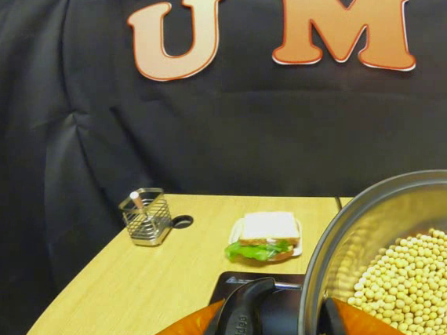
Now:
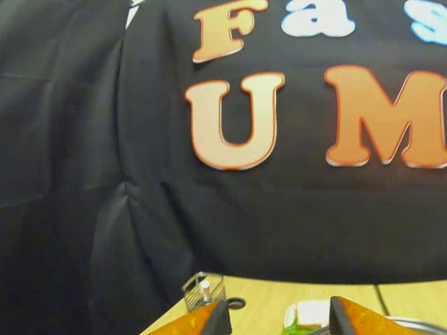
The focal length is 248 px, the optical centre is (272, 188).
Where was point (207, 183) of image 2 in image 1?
[152, 98]
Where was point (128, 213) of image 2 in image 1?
[77, 142]
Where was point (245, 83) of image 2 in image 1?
[187, 0]
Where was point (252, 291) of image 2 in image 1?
[201, 207]
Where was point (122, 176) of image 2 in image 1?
[69, 107]
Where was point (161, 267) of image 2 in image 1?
[115, 196]
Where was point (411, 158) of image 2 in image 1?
[369, 59]
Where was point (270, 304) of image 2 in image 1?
[218, 220]
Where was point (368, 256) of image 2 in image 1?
[327, 166]
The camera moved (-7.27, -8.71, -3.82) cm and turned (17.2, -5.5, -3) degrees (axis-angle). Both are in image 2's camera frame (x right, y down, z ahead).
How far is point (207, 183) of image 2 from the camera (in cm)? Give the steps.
Same point in image 1: (152, 98)
Lens distortion: too large to triangulate
Estimated depth ≈ 73.6 cm
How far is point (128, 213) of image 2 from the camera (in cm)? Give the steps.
Same point in image 1: (77, 142)
Lens distortion: too large to triangulate
Estimated depth ≈ 71.6 cm
